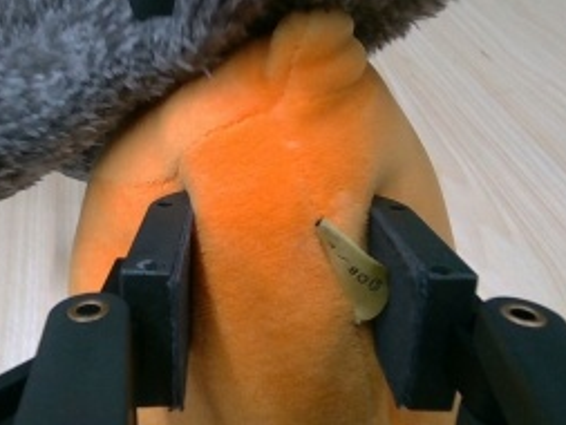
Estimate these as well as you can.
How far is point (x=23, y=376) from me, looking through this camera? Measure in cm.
6.2 centimetres from the camera.
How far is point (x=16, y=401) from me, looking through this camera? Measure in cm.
6.1 centimetres from the camera.
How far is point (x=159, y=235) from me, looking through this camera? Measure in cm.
7.8 centimetres from the camera.
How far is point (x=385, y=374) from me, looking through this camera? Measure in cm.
8.5 centimetres from the camera.
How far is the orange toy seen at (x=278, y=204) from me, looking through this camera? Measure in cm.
8.6 centimetres from the camera.
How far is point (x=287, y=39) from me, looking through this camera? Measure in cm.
9.9 centimetres from the camera.
